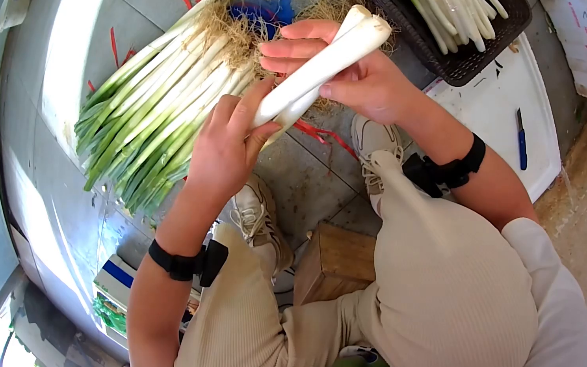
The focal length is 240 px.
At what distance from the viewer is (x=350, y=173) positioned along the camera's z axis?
1.922ft

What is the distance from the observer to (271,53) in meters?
0.204

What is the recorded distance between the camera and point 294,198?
0.630 m

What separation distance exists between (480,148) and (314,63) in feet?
0.713

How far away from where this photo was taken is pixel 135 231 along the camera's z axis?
0.735m

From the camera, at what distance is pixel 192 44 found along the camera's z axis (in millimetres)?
385

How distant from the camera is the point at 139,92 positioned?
453 mm

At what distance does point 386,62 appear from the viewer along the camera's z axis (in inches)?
7.66

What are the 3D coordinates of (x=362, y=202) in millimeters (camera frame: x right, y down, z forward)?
(179, 50, 617)

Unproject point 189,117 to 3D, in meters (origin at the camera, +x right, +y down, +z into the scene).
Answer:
(-0.237, -0.145, 0.497)

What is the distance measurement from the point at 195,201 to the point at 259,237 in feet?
0.987

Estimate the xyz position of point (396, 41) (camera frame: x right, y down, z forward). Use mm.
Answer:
(213, -302, 417)

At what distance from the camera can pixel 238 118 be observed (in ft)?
0.805

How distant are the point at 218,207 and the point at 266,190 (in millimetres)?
316

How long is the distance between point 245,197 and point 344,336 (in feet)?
1.264

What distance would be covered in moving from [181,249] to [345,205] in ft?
1.474

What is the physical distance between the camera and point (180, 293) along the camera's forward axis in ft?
0.938

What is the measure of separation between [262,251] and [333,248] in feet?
0.574
